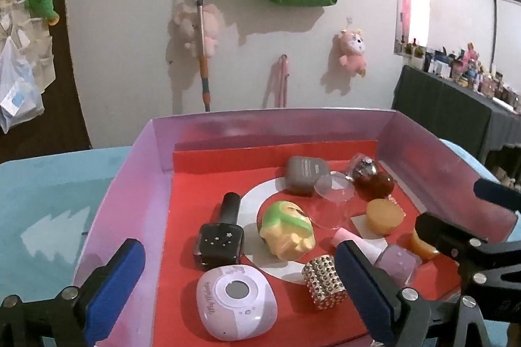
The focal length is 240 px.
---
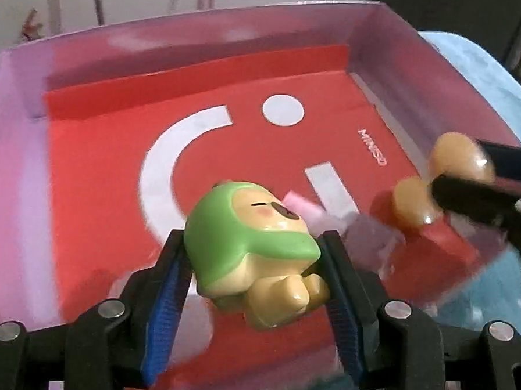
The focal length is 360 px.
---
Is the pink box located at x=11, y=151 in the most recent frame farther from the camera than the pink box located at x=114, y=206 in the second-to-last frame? Yes.
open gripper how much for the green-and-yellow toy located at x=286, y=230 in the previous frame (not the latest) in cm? ~3.7 centimeters.
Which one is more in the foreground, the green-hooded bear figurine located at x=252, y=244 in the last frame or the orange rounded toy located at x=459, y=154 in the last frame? The green-hooded bear figurine.
